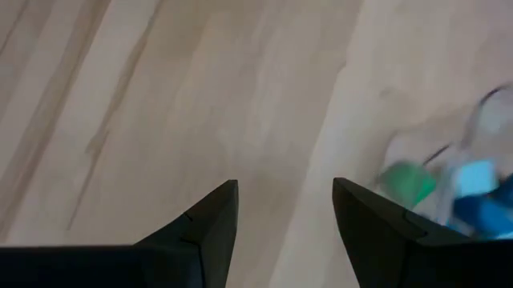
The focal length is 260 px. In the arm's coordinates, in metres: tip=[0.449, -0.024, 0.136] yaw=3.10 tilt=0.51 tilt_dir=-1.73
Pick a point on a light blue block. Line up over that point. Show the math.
Light blue block: pixel (476, 178)
Spot straight below the gripper: (259, 187)
Error right in the picture ≈ 0.201 m
Error up in the picture ≈ 0.008 m
Picture right, in the arm's axes = (cos(yaw), sin(yaw)) = (cos(3.10), sin(3.10)) = (-0.999, 0.042)
Picture up, in the arm's axes = (-sin(yaw), cos(yaw)) = (-0.042, -0.999)
Move = error right · picture right + error up · picture up = 0.201 · (-0.999, 0.042) + 0.008 · (-0.042, -0.999) = (-0.201, 0.000) m
New position = tip + move = (0.449, -0.024) + (-0.201, 0.000) = (0.248, -0.024) m
Distance to move = √((-0.201)² + 0.000²) = 0.201 m
Lined up already (within 0.02 m)? 0.201 ≥ 0.02, so no
